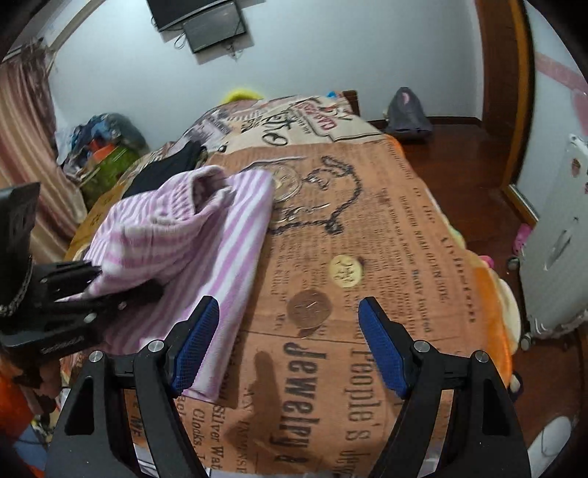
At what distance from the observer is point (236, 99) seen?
1368mm

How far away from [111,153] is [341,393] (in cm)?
196.9

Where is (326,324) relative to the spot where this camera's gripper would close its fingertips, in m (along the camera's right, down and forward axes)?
(0.030, 0.026, 0.039)

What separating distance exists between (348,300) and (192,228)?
0.488 ft

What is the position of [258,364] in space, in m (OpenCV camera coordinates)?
(-0.020, 0.085, 0.145)

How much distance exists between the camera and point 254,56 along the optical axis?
113.2 cm

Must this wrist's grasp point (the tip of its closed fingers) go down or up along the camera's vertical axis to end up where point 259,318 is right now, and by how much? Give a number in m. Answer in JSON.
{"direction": "down", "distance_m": 0.022}

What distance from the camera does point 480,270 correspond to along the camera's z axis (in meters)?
0.175

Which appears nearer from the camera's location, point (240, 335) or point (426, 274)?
point (240, 335)

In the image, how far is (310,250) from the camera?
23.2cm

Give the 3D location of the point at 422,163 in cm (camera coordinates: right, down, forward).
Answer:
(81.1, -48.8, 112.4)

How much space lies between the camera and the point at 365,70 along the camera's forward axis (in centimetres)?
119.9

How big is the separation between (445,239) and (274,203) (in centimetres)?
23.0

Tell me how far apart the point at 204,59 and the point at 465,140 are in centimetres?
200.2

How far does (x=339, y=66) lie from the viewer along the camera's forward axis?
3.911 ft

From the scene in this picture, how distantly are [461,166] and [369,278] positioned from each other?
1383 mm

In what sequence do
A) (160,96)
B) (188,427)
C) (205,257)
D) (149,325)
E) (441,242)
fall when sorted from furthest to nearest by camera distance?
(160,96)
(441,242)
(205,257)
(149,325)
(188,427)

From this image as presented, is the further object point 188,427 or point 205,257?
point 205,257

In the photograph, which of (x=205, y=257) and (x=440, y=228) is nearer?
(x=205, y=257)

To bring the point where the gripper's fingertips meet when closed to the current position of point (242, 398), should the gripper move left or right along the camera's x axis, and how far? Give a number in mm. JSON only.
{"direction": "left", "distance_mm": 31}

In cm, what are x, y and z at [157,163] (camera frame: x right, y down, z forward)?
(-37.4, -23.4, 54.9)

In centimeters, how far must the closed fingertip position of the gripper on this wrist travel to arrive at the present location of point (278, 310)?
5.1

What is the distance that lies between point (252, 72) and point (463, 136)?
1.672m

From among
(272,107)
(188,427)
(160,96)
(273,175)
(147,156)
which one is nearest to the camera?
(188,427)

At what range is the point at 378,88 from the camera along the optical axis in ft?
4.265

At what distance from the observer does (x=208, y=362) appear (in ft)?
0.401

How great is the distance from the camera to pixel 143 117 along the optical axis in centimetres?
134.1
